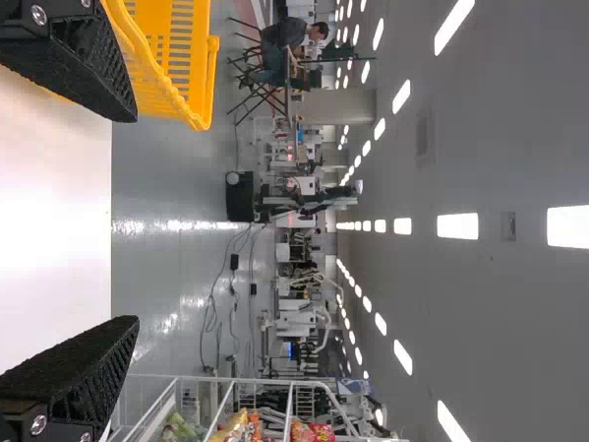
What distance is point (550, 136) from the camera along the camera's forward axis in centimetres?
277.9

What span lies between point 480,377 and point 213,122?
12.359 ft

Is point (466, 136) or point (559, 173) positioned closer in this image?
point (559, 173)

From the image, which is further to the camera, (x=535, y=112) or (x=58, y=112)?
(x=535, y=112)

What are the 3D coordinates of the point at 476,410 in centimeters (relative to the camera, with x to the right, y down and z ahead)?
(188.3, 196.1, 400.5)

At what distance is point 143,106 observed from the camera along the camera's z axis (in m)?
0.453

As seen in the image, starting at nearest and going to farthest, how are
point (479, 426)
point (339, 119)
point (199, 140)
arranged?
point (199, 140)
point (479, 426)
point (339, 119)

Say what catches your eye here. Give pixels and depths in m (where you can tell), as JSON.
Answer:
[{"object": "yellow basket", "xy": [175, 41], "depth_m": 0.513}, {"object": "wire rack", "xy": [228, 385]}]

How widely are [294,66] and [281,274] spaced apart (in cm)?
565.2

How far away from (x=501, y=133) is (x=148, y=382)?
3473mm

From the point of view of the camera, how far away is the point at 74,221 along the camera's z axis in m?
0.539

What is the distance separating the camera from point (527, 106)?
305.9 centimetres

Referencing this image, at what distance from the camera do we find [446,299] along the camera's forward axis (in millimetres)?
4806

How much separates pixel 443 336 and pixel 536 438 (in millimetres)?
1937

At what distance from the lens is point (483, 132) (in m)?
3.808

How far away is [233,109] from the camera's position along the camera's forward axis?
4.705 meters

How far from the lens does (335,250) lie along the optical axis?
9.593 metres

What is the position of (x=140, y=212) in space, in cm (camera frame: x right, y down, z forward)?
(-92.7, -5.4, 231.8)
